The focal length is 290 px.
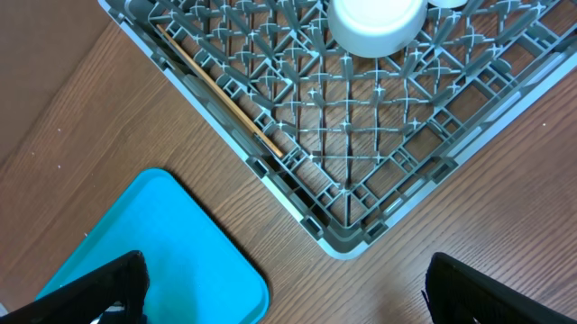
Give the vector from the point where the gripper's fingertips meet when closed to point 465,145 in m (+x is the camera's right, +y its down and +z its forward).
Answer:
(0.196, -0.052, 0.221)

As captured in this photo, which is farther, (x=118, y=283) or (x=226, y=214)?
(x=226, y=214)

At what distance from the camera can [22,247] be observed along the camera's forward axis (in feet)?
1.882

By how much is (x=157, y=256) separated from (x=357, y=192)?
13.84 inches

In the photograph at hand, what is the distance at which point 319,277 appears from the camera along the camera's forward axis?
0.430 m

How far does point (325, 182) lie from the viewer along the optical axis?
16.23 inches

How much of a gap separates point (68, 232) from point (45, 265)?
3.51 inches

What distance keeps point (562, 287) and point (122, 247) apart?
64.7cm

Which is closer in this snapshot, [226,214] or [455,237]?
[455,237]

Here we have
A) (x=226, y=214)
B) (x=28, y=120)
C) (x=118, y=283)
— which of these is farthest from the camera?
(x=28, y=120)

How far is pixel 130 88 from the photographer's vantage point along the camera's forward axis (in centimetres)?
50.5

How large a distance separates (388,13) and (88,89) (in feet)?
1.691

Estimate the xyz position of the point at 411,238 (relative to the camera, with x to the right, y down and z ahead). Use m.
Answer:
(0.171, 0.106, 0.397)

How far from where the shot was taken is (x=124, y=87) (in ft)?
1.663

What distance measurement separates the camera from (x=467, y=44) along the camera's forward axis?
1.186ft

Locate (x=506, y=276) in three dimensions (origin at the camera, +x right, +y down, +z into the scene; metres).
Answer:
(0.282, 0.149, 0.371)

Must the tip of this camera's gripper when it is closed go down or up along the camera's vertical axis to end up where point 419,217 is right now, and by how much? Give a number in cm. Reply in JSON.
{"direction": "down", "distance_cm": 4.2}

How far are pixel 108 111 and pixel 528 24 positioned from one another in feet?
2.072

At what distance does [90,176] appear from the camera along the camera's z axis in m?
0.530

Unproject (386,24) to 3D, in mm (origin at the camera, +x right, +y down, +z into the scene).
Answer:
(108, -146, 312)

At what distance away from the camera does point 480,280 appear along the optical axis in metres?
0.072

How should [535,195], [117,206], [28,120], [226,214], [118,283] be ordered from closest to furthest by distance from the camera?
[118,283]
[535,195]
[226,214]
[117,206]
[28,120]

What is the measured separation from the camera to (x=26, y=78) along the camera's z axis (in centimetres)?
48.4

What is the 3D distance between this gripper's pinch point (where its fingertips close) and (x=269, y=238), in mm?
364

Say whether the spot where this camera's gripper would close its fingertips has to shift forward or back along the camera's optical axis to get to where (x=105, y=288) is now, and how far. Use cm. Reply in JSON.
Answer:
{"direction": "back", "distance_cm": 2.1}

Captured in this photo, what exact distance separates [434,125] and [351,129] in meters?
0.105

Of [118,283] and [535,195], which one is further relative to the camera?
[535,195]
